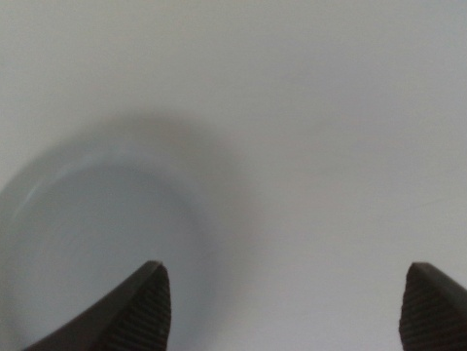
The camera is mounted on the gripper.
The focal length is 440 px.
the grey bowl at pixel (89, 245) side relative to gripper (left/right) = Left
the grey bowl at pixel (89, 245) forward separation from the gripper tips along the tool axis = 17.2 cm
